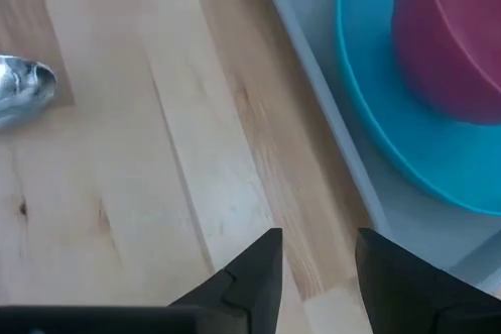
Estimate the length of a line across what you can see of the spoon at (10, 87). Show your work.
True size ≈ 3.3 cm
Edge pixels: (10, 56), (10, 125)
Size in pixels = 125 − 56 = 69 px
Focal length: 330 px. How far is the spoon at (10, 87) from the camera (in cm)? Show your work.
Distance from the camera = focal length × true size / size in pixels = 330 × 3.3 / 69 = 15.8 cm
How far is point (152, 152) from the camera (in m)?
0.190
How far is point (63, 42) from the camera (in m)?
0.185
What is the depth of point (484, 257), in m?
0.257
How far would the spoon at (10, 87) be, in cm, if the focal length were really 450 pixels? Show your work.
Distance from the camera = focal length × true size / size in pixels = 450 × 3.3 / 69 = 21.5 cm
